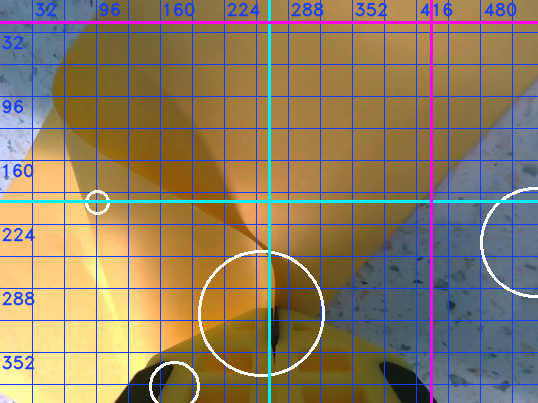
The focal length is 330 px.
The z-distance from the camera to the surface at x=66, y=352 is 0.121 m.
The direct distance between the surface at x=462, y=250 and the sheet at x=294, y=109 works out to 0.052 m.
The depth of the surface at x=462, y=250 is 0.076 m.
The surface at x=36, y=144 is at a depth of 0.105 m.
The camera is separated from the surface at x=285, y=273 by 0.089 m.
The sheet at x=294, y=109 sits 0.079 m from the camera.
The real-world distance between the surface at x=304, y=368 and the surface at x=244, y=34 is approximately 0.078 m.
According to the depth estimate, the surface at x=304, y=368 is 0.070 m from the camera.
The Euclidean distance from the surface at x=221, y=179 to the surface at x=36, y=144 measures 0.066 m.
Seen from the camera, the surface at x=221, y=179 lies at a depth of 0.088 m.
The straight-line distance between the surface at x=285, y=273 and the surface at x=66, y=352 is 0.094 m.
